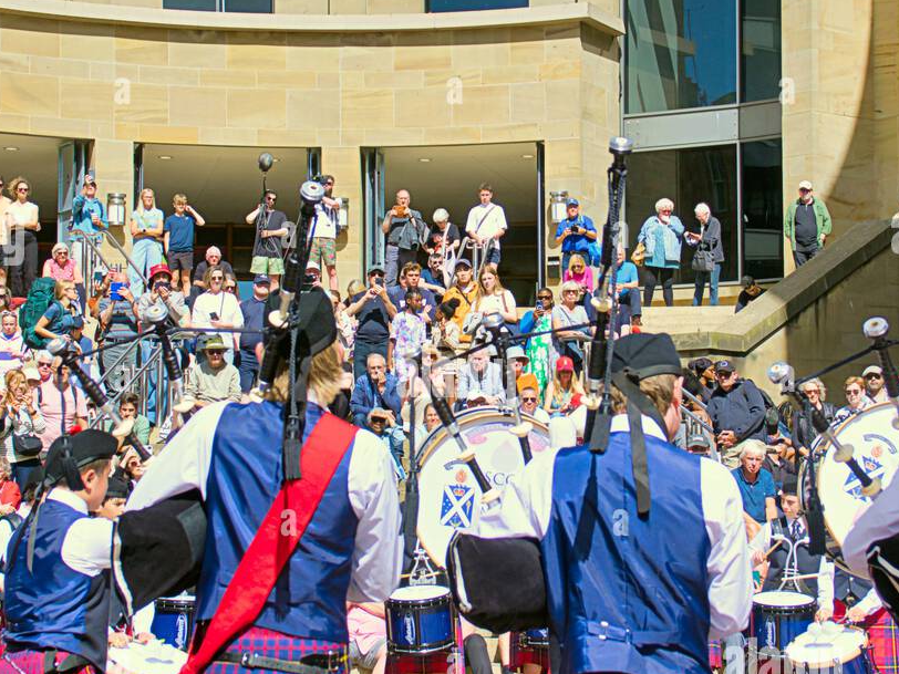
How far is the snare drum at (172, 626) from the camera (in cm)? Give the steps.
Edge pixels: (185, 594), (185, 651)
Actual span: about 36.6 cm
Apparent span = 651 - 594 = 57 px
Focal length: about 1750 px
Distance from the camera = focal length * actual span / apparent span = 1750 * 36.6 / 57 = 1123.7 cm
